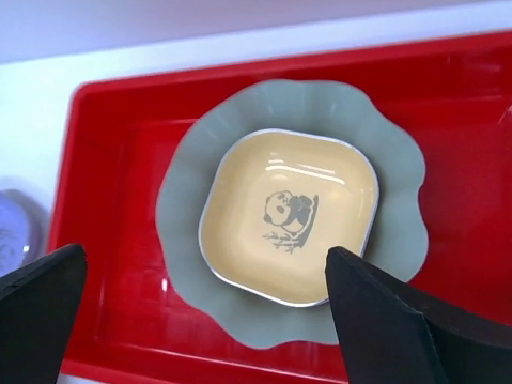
I need to move sideways to line up with the dish @ (292, 196), and the move is 2.8 inches to the right.
Looking down the gripper's axis, the fingertips are behind the dish @ (292, 196) by 6.8 inches.
